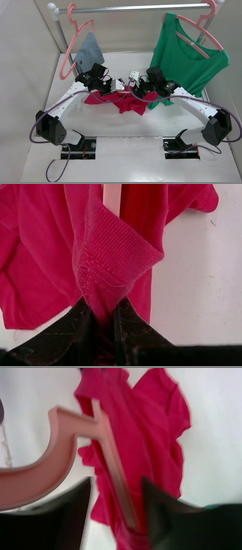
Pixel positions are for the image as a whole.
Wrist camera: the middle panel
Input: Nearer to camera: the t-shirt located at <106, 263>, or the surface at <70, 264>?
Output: t-shirt located at <106, 263>
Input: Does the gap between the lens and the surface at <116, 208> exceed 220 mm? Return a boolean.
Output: False
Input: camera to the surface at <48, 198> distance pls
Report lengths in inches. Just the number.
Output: 10.1
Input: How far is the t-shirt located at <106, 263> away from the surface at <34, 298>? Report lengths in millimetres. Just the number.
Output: 243
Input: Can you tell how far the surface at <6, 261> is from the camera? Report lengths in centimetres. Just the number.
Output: 32.5
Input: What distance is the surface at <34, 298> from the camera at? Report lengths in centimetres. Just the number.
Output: 33.2
